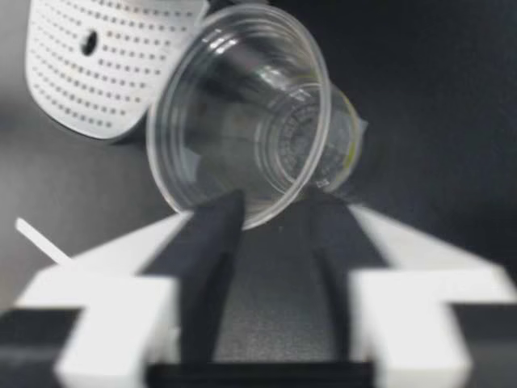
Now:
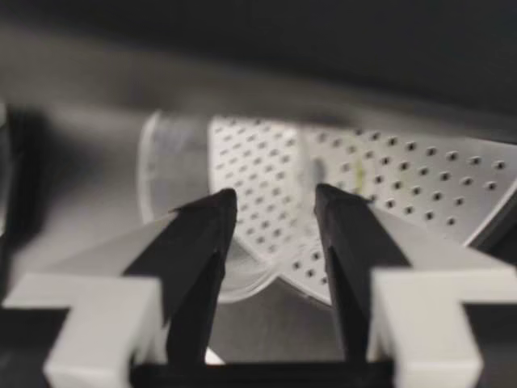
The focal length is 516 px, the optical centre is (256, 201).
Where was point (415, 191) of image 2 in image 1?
[144, 41]
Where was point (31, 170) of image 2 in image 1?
out of view
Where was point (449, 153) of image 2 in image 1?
[162, 10]
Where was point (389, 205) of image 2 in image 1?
[131, 55]
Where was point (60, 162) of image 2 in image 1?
out of view
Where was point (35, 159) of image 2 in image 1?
out of view
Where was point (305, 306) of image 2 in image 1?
[94, 163]
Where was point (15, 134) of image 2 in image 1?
out of view
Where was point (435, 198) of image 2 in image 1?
[154, 43]
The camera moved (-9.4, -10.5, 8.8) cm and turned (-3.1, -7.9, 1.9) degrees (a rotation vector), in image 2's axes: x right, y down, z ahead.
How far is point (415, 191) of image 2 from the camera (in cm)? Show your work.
Same point in image 1: (144, 41)
Lens distortion: small
Without the rotation = (144, 41) rotated by (3.1, 7.9, -1.9) degrees = (210, 16)
Disparity in x = 210 − 415 = -205 px
Pixels from centre = 210 − 256 = -46 px
Depth = (focal length × move right − pixels from centre × move ahead) / disparity = (516 × (-9.4) − (-46) × 8.8) / (-205) = (-4850.4 − (-404.8)) / (-205) = -4445.6 / (-205) = 21.7 cm
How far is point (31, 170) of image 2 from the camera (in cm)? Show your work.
Same point in image 1: out of view, so can't triangulate
Estimated depth ≈ 53.4 cm
